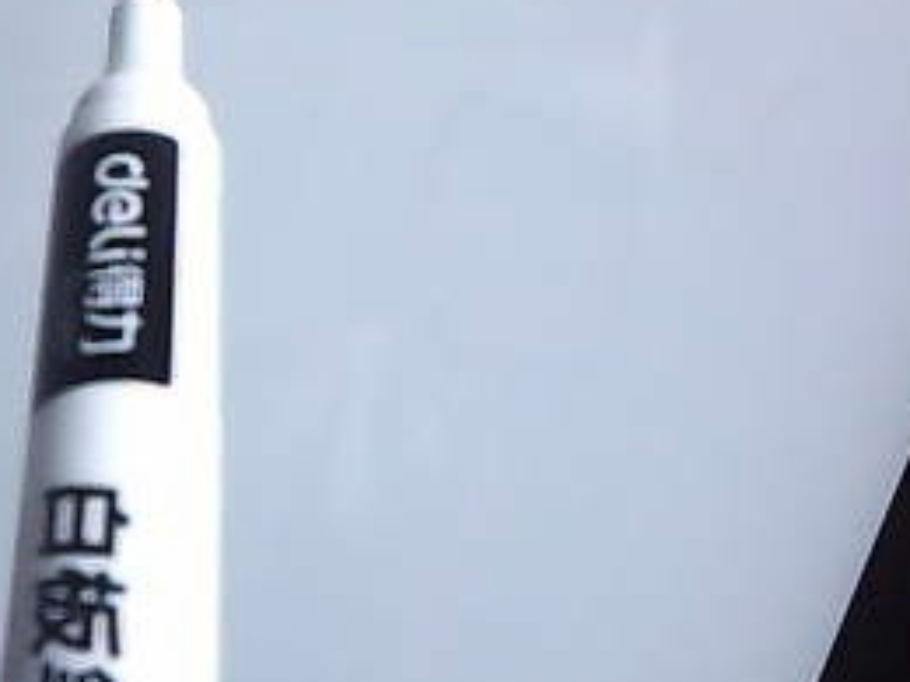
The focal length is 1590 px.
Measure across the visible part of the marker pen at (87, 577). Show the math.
Actual span ≈ 1.3 cm
Endpoints: (15, 570), (217, 592)
Span in pixels = √((217 - 15)² + (592 - 570)²) = 203 px
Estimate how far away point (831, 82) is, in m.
0.34
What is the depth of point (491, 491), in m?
0.41
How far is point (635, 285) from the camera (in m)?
0.37
